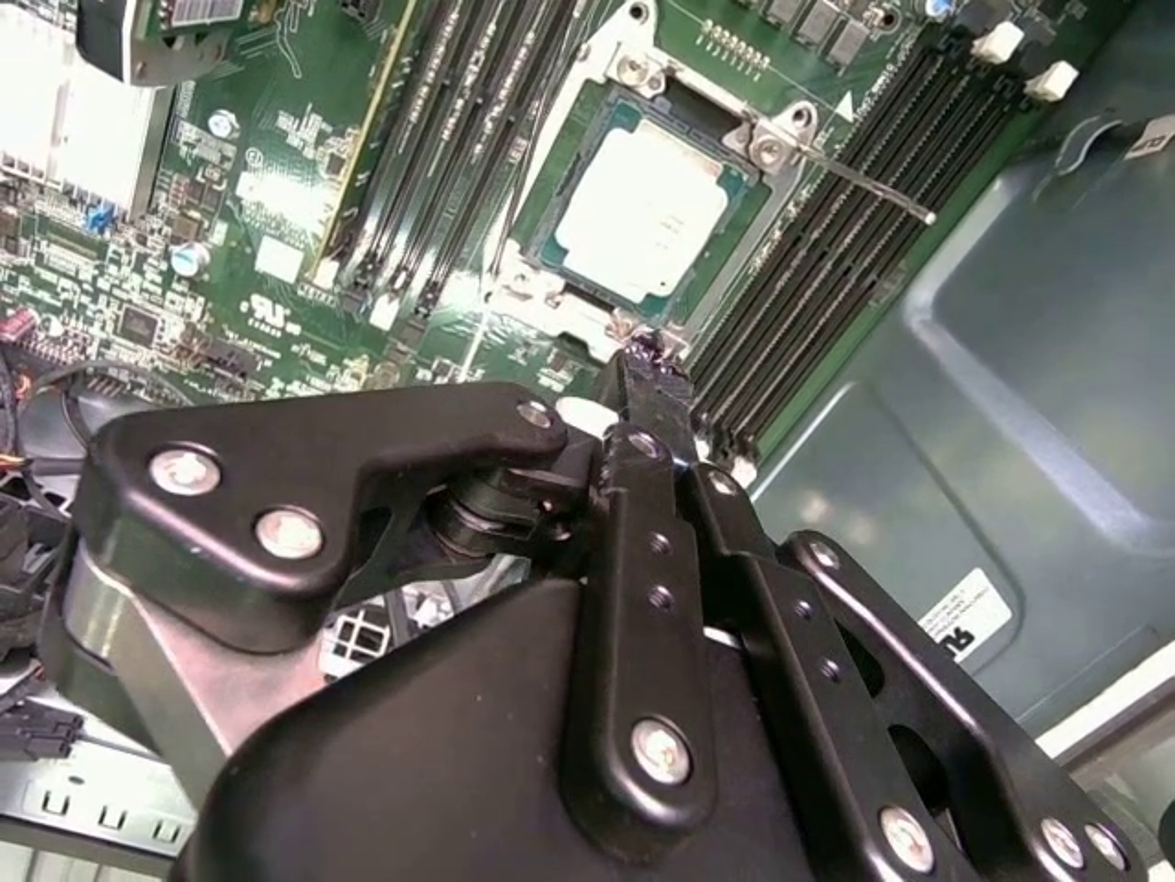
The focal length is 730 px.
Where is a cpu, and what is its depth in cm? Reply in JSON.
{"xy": [643, 206], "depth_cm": 21.9}
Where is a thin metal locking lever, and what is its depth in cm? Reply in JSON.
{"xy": [863, 184], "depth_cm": 22.1}
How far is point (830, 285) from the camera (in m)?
0.237
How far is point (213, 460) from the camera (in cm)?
7.3
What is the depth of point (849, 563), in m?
0.122
